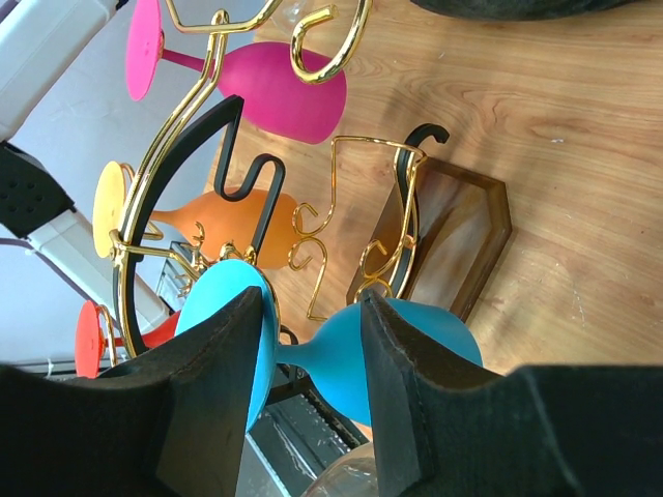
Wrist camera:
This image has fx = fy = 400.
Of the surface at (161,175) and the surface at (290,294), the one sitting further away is the surface at (290,294).
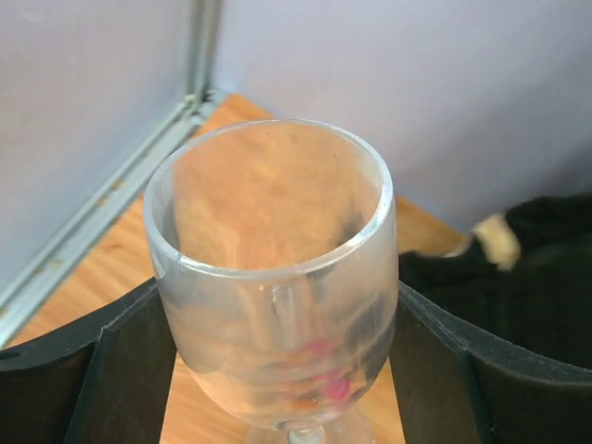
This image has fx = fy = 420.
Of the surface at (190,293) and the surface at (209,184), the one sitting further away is the surface at (209,184).
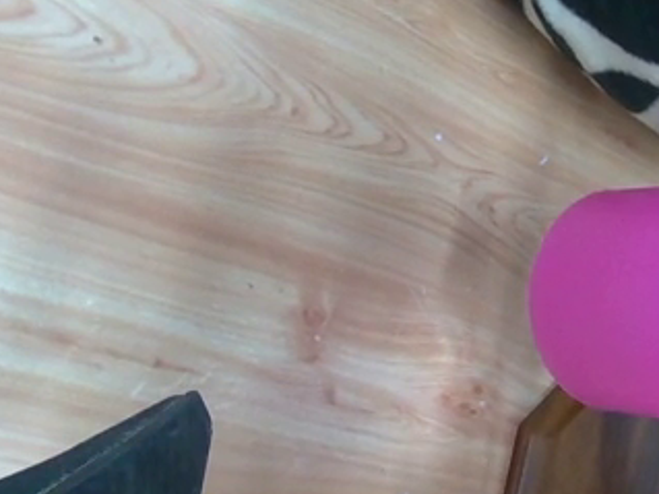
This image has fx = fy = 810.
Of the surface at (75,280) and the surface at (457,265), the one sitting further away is the surface at (457,265).
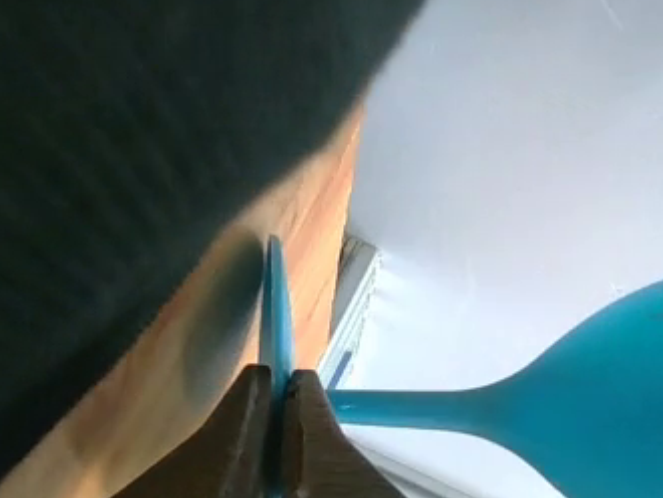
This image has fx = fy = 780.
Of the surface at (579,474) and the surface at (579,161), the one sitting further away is the surface at (579,161).
